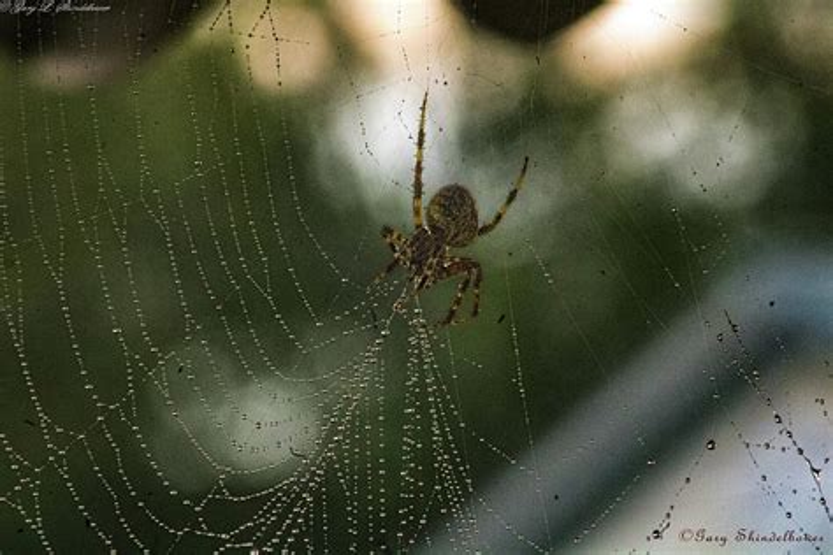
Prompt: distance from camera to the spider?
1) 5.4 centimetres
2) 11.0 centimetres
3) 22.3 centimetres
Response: 3)

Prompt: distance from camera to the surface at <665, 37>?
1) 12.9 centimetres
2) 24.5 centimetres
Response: 2)

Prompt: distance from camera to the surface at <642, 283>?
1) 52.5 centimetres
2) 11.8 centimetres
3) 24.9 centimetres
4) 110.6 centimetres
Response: 3)

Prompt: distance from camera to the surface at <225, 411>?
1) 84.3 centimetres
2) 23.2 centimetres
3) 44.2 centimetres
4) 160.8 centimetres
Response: 2)

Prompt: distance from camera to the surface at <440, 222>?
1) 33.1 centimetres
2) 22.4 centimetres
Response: 2)

